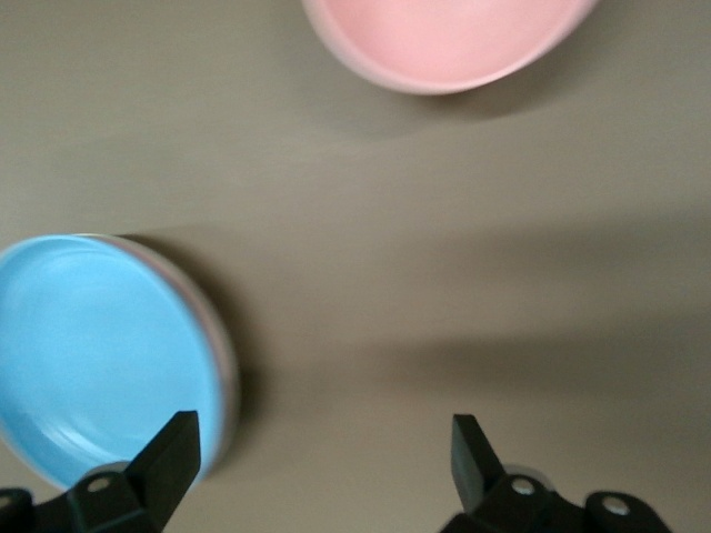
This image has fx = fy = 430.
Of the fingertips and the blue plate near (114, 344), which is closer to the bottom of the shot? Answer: the fingertips
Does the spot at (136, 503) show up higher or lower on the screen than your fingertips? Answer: lower
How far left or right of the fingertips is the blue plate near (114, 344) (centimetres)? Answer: left 16.5 cm
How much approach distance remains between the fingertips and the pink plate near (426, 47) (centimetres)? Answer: 8.6 cm
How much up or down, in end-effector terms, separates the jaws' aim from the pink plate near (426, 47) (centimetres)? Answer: up 17.0 cm
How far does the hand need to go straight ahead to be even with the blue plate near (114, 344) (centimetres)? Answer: 14.8 cm
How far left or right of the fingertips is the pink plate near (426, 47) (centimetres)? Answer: right 4.8 cm
